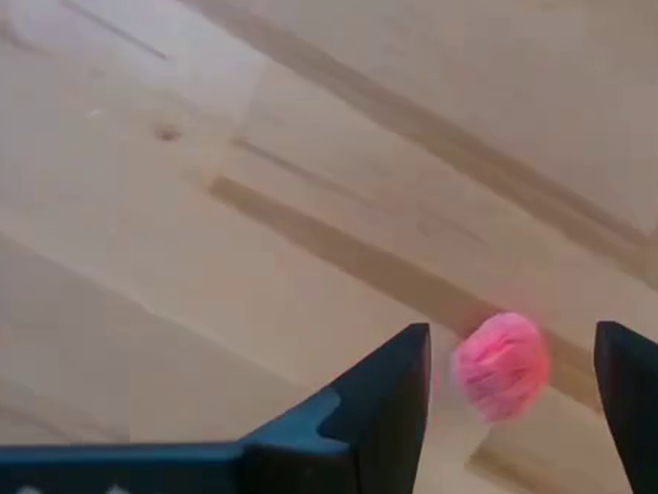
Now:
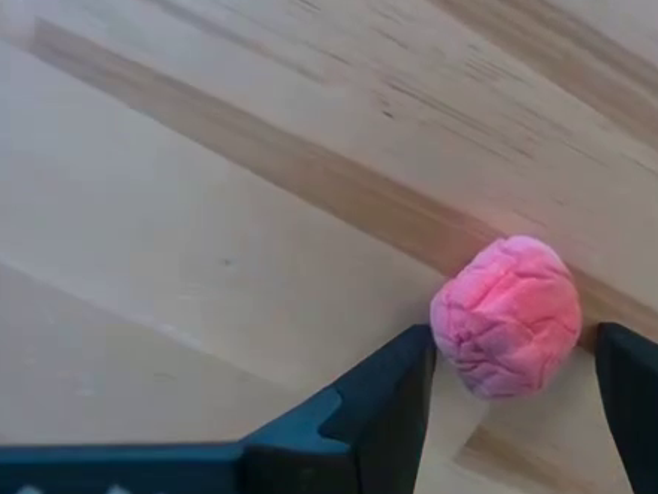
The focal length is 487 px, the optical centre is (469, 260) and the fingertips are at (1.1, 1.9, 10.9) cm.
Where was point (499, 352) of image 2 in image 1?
[496, 390]
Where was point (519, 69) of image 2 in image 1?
[510, 207]
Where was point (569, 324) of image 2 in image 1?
[543, 375]
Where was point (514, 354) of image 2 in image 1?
[506, 392]
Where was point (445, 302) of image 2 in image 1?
[459, 356]
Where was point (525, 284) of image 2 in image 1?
[512, 347]
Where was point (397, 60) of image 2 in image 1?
[432, 200]
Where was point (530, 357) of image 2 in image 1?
[517, 394]
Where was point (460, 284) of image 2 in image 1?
[469, 344]
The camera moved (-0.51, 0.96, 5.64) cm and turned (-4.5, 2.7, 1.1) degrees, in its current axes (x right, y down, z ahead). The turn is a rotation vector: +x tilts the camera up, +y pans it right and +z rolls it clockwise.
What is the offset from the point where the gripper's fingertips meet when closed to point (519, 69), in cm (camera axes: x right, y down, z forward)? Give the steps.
In image 1: (510, 207)
Lens distortion: small
Without the rotation = (510, 207) rotated by (4.5, -2.7, -1.1) degrees = (486, 168)
Disparity in y = 168 - 69 = 99 px
Pixels from centre = 168 - 260 = -92 px
Depth = (focal length · move down - pixels from centre · move ahead) / disparity = (487 · 0.96 - (-92) · 5.64) / 99 = (467.52 - (-518.88)) / 99 = 986.4 / 99 = 10.0 cm
Right of the camera = (x - centre x) · depth / focal length = (519 - 469) · 10.0 / 487 = 1.0 cm
Down from the camera = (y - centre y) · depth / focal length = (69 - 260) · 10.0 / 487 = -3.9 cm
From the fingertips = (right, down, depth) - fingertips = (1.0, -3.9, 10.0) - (1.1, 1.9, 10.9) = (-0.1, -5.8, -0.9) cm
Would closing now pinch that exact spot? no
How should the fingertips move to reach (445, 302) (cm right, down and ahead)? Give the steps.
In image 1: (459, 356)
Lens distortion: small, but the shift is too small to rely on once the turn is undone
Depth ≈ 10.0 cm
Right of the camera = (x - centre x) · depth / focal length = (445 - 469) · 10.0 / 487 = -0.5 cm
Down from the camera = (y - centre y) · depth / focal length = (302 - 260) · 10.0 / 487 = 0.9 cm
From the fingertips = (right, down, depth) - fingertips = (-0.5, 0.9, 10.0) - (1.1, 1.9, 10.9) = (-1.6, -1.0, -0.9) cm
Would closing now pinch that exact spot? maybe
